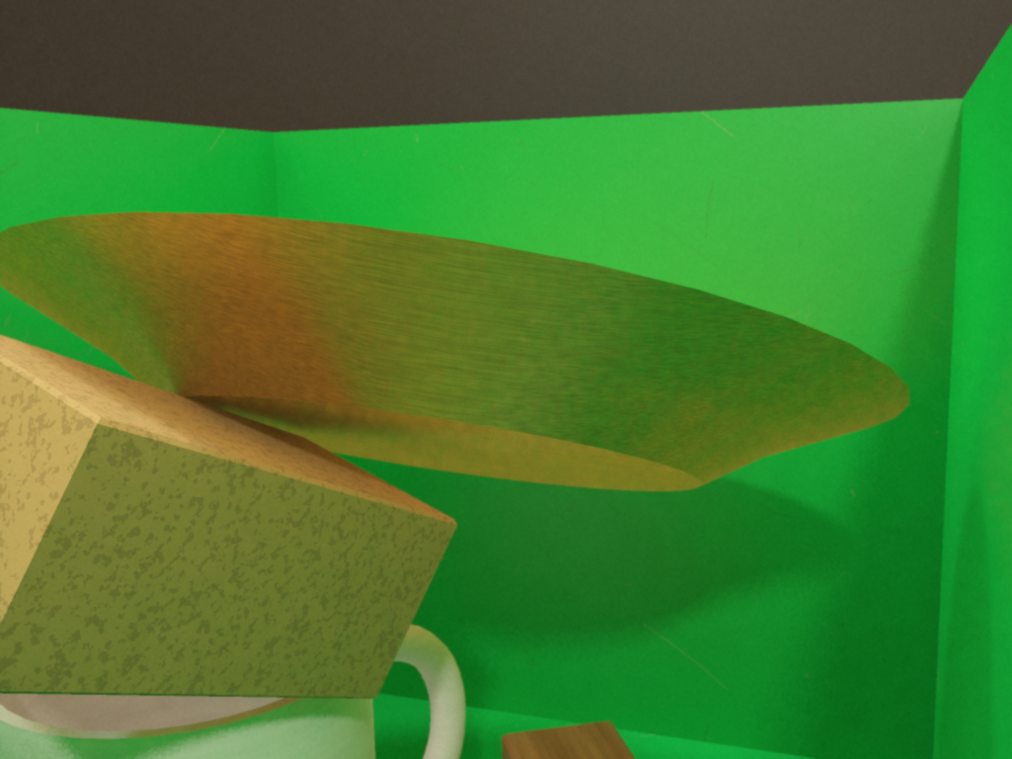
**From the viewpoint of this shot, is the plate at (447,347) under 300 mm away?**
Yes

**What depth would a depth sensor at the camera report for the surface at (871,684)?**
358 mm

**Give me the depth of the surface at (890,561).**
349 mm

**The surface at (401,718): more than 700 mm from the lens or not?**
No

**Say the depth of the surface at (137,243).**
177 mm

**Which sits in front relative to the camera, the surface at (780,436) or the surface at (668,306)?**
The surface at (668,306)

